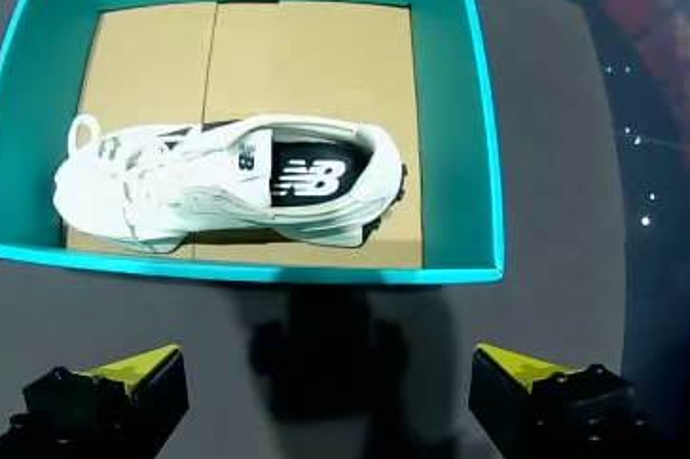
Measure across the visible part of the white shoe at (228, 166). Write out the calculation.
Real span ≈ 7.4 cm
Edges: (228, 122), (229, 230)
Span in pixels = √((229 - 228)² + (230 - 122)²) = 108 px
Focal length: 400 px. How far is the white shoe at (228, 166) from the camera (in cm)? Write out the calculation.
Distance = focal length × real span / span in pixels = 400 × 7.4 / 108 = 27.4 cm
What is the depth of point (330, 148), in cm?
31.6
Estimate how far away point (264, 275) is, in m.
0.217
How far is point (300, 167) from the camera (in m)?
0.314
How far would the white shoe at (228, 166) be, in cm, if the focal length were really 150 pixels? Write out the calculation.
Distance = focal length × real span / span in pixels = 150 × 7.4 / 108 = 10.3 cm
